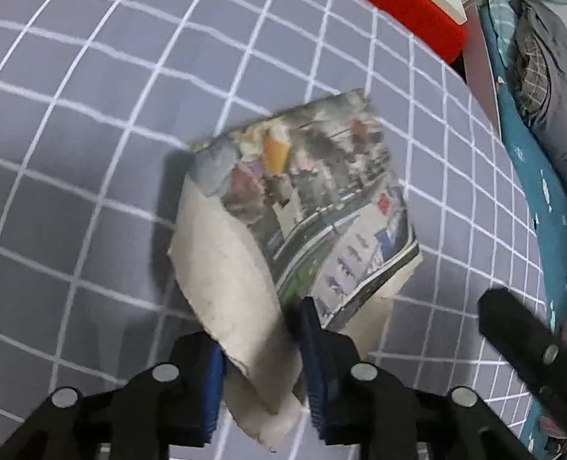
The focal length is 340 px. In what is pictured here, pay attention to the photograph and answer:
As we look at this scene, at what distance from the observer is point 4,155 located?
0.098 metres

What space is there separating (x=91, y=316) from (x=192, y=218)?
0.184ft

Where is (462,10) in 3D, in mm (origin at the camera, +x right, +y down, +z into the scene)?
(763, -899, 1012)

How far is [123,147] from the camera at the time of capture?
4.85 inches

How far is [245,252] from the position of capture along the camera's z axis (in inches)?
4.75

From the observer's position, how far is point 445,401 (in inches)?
2.79

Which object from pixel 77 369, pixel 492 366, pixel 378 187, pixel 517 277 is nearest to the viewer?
pixel 77 369

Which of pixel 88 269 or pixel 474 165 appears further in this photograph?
pixel 474 165

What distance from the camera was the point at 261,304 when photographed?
0.118 m

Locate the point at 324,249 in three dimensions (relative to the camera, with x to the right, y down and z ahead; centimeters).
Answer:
(1.8, 0.9, 14.5)

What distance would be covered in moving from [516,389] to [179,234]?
33.5 centimetres

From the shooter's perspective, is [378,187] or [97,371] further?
[378,187]

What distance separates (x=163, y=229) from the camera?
12.7 centimetres

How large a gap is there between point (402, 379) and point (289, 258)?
4.33 inches

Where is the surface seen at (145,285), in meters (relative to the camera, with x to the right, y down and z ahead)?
(-0.053, 0.022, 0.122)

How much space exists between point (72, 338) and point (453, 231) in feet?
0.743

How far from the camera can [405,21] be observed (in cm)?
107.5

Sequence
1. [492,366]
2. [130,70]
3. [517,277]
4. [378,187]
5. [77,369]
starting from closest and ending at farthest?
1. [77,369]
2. [130,70]
3. [378,187]
4. [492,366]
5. [517,277]

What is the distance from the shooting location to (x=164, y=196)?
0.129m

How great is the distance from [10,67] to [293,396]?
0.193m

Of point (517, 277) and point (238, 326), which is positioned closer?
point (238, 326)

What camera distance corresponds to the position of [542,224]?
94.5cm

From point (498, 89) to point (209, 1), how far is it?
1.215m
